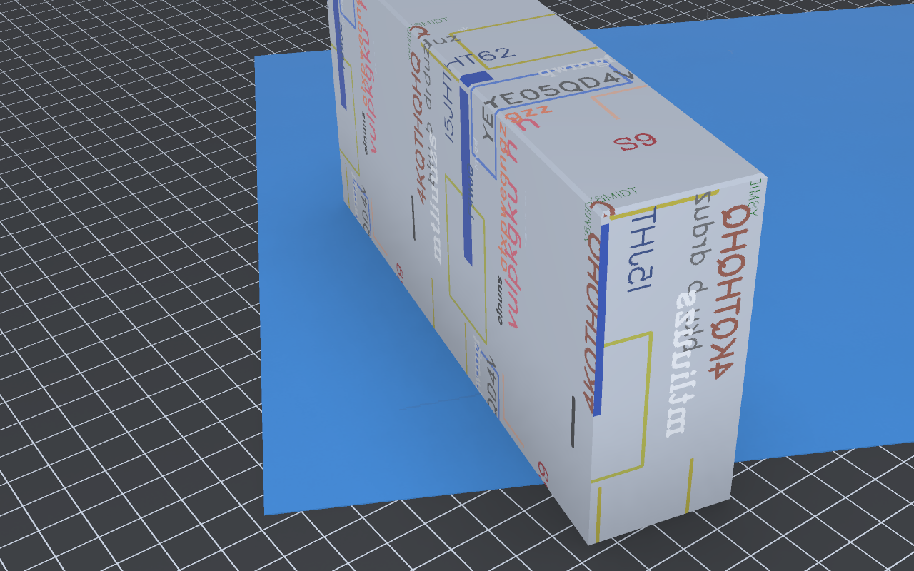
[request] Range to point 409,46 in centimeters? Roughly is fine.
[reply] Roughly 32 cm from the viewpoint.
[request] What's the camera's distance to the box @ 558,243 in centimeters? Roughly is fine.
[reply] Approximately 27 cm.
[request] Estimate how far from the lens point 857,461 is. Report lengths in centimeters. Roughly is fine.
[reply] It's about 31 cm away.
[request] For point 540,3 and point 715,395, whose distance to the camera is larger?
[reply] Point 540,3 is more distant.
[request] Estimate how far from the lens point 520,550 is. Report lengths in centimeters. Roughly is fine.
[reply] Approximately 29 cm.
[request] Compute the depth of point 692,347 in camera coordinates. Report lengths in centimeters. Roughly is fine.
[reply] It's about 27 cm away.
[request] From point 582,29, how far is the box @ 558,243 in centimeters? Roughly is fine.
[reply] Somewhere around 29 cm.
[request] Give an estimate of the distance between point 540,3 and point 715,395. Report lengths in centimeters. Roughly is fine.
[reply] Straight line: 11 cm.
